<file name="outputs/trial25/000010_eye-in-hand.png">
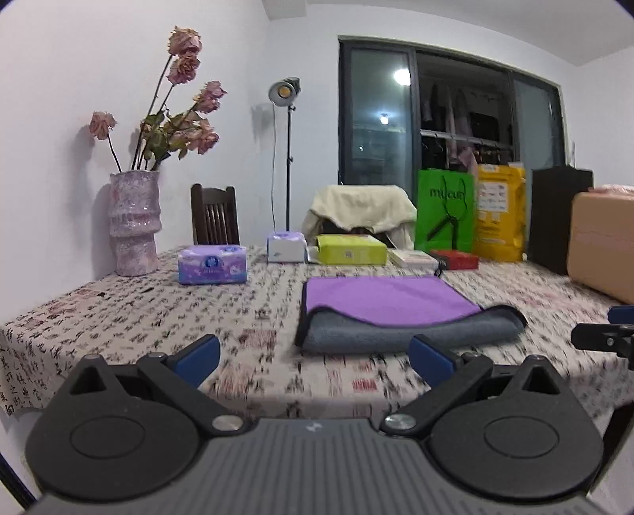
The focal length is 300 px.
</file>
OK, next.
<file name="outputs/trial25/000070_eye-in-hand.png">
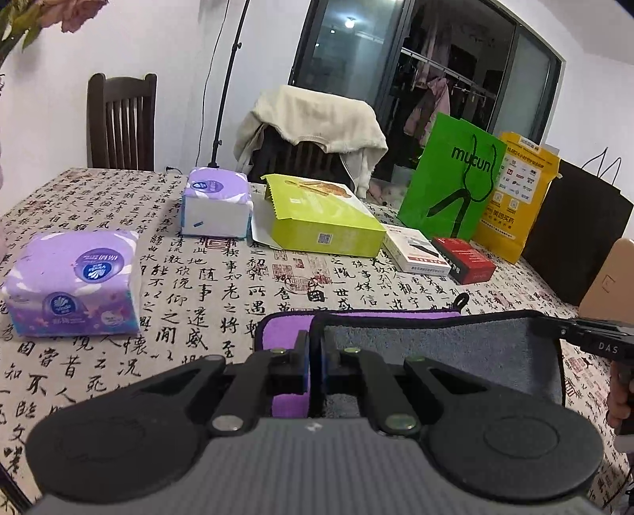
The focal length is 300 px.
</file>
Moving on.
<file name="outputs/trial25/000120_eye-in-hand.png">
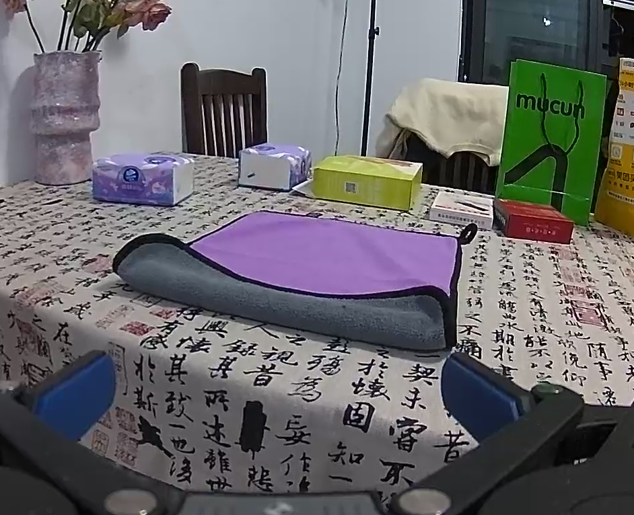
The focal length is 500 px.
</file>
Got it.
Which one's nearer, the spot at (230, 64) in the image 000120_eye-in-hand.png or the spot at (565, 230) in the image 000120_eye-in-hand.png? The spot at (565, 230) in the image 000120_eye-in-hand.png
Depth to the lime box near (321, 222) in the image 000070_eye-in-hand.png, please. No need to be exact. 418 mm
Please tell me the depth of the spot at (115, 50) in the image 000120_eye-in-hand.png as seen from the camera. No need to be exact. 1002 mm
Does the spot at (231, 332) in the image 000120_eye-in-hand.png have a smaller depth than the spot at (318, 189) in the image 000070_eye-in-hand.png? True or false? True
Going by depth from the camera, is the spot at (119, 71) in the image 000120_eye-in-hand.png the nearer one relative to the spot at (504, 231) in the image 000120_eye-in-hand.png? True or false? False
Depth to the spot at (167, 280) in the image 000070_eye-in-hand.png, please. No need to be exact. 312 mm
